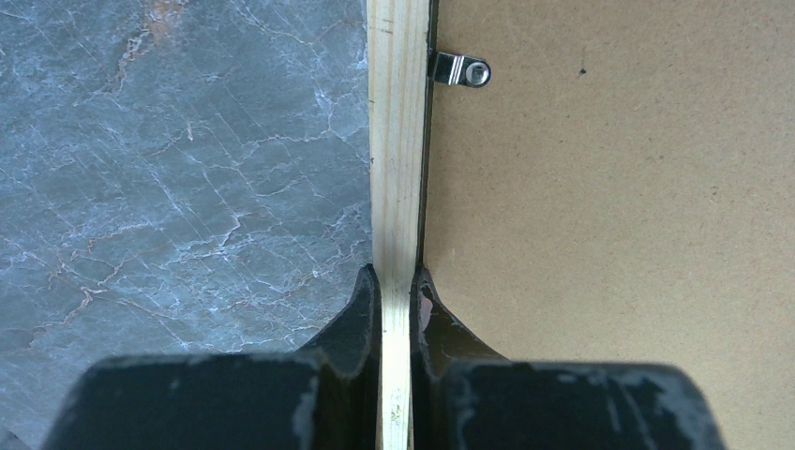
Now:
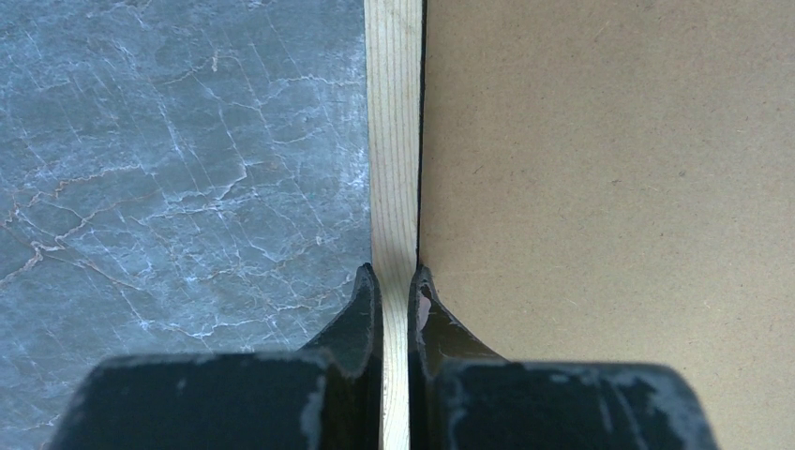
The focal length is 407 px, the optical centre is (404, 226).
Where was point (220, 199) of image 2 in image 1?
[222, 245]
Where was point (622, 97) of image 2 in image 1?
[589, 128]
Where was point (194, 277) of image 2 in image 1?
[216, 308]
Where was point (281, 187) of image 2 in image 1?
[272, 232]
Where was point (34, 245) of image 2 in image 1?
[83, 289]
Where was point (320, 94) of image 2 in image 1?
[289, 151]
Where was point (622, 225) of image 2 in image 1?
[607, 245]
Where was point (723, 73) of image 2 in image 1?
[701, 92]
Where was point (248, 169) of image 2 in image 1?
[240, 219]
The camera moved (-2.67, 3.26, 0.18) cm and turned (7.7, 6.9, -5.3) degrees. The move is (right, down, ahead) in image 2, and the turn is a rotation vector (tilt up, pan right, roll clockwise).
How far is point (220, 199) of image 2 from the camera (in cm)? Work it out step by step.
Same point in image 1: (222, 245)
Lens distortion: small
Corrected for the turn = (222, 245) rotated by (-7.7, -6.9, 5.3) degrees = (153, 283)
Disparity in y = 283 - 199 = 84 px
Pixels from centre = 283 - 226 = 57 px
Depth = (focal length * move down - pixels from centre * move ahead) / disparity = (407 * 3.26 - 57 * 0.18) / 84 = (1326.82 - 10.26) / 84 = 1316.56 / 84 = 15.7 cm
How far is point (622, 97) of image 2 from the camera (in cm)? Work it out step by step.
Same point in image 1: (589, 128)
Lens distortion: small
Corrected for the turn = (589, 128) rotated by (-7.7, -6.9, 5.3) degrees = (535, 202)
Disparity in y = 202 - 97 = 105 px
Pixels from centre = 202 - 226 = -24 px
Depth = (focal length * move down - pixels from centre * move ahead) / disparity = (407 * 3.26 - (-24) * 0.18) / 105 = (1326.82 - (-4.32)) / 105 = 1331.14 / 105 = 12.7 cm
